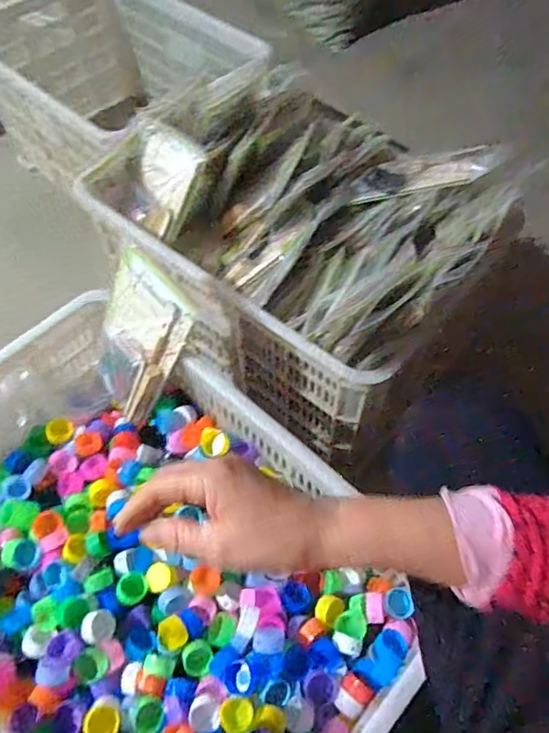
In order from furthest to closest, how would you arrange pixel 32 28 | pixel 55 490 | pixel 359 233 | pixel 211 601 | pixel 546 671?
pixel 32 28
pixel 359 233
pixel 55 490
pixel 211 601
pixel 546 671

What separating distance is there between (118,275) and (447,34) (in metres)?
1.23

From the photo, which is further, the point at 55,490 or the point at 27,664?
the point at 55,490

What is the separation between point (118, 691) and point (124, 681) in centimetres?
1.0

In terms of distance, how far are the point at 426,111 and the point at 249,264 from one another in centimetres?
110.1

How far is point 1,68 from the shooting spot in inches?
40.07

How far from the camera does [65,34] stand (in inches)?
50.94

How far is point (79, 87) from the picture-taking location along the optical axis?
135.4 centimetres

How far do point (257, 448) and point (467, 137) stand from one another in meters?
1.32

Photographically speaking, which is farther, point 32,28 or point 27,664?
point 32,28

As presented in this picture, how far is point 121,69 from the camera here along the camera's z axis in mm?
1355

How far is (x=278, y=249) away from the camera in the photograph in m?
0.72

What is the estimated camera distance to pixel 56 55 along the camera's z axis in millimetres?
1313

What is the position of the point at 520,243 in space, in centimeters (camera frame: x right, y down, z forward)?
(32.4, -16.1, 69.9)

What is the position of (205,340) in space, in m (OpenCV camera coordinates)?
(-0.118, -0.043, 0.885)

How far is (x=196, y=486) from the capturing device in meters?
0.31

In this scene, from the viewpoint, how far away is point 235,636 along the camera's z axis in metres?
0.56

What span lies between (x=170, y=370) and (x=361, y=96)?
4.624 ft

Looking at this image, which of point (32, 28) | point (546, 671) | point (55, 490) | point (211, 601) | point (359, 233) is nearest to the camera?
point (546, 671)

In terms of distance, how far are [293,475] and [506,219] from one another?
0.43m

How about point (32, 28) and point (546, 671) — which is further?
point (32, 28)

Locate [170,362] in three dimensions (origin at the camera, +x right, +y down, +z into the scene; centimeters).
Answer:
(-13.2, -0.5, 66.7)

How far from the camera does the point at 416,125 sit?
64.34 inches
